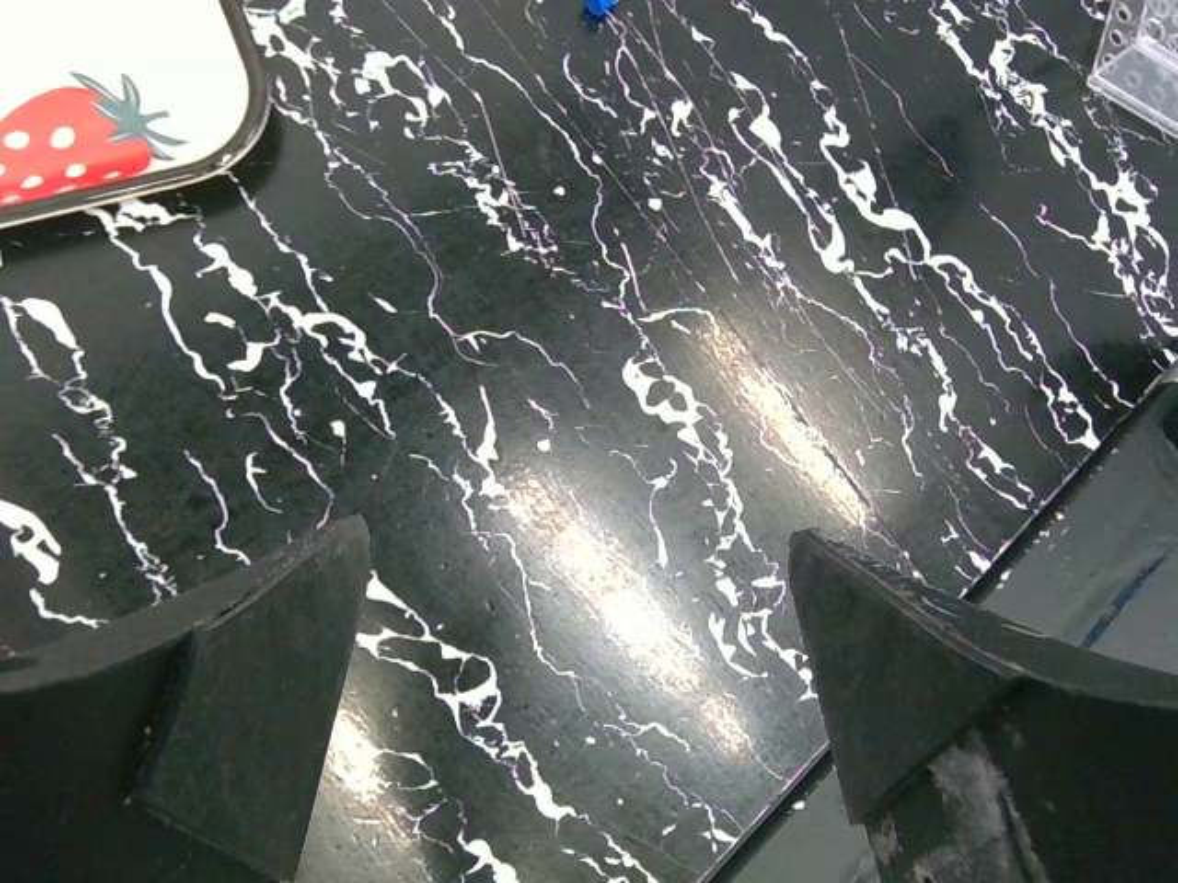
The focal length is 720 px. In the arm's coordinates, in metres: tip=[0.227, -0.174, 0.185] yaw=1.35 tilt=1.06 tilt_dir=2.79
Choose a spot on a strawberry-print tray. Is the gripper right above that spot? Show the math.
Strawberry-print tray: at (129, 96)
Going straight down, the gripper lands at: (492, 558)
Error right in the picture ≈ -0.164 m
Error up in the picture ≈ 0.194 m
Picture right, in the arm's axes = (cos(yaw), sin(yaw)) = (cos(1.35), sin(1.35)) = (0.219, 0.976)
Picture up, in the arm's axes = (-sin(yaw), cos(yaw)) = (-0.976, 0.219)
Move = error right · picture right + error up · picture up = -0.164 · (0.219, 0.976) + 0.194 · (-0.976, 0.219) = (-0.225, -0.118) m
New position = tip + move = (0.227, -0.174) + (-0.225, -0.118) = (0.002, -0.292) m
Distance to move = √((-0.225)² + (-0.118)²) = 0.254 m
Lined up (within 0.02 m)? 0.254 ≥ 0.02, so no
